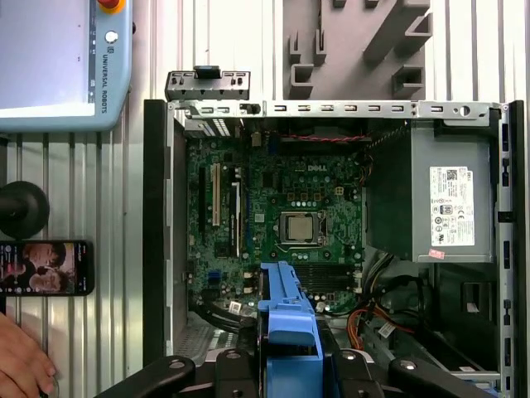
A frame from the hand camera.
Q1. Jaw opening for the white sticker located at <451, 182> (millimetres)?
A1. Roughly 41mm

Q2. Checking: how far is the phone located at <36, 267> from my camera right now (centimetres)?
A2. Roughly 46.1cm

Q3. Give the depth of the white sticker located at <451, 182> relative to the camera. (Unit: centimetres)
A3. Roughly 31.7cm

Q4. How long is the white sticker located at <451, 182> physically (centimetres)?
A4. Roughly 7.7cm

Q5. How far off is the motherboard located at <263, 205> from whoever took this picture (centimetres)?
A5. Roughly 45.6cm

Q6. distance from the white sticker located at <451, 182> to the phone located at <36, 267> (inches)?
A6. Roughly 21.2in

